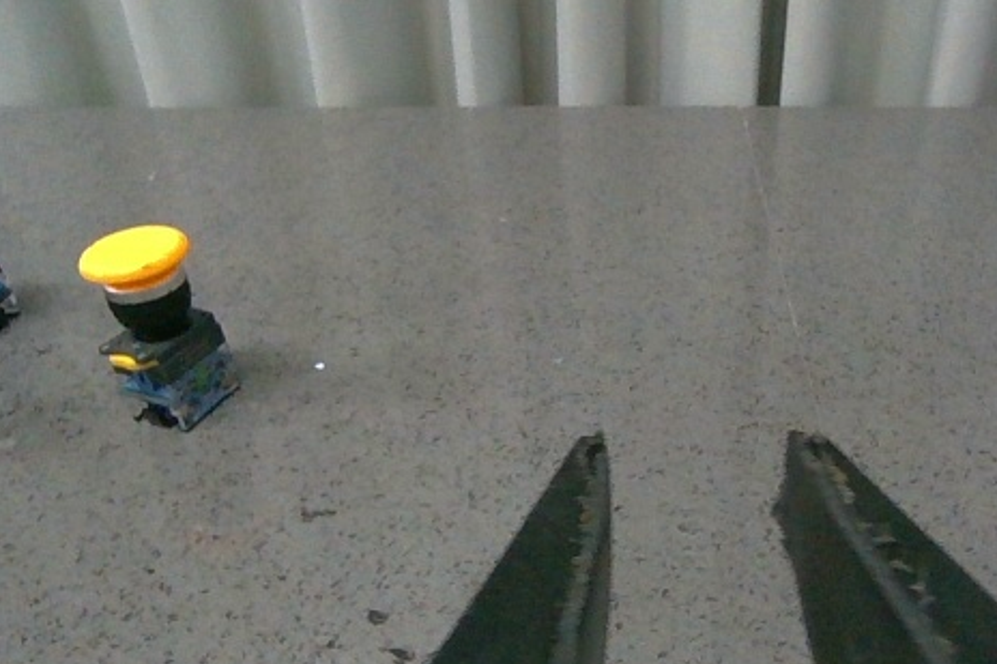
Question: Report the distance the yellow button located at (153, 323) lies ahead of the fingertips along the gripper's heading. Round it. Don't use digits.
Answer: Nineteen centimetres.

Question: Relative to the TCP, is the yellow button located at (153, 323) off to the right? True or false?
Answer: False.

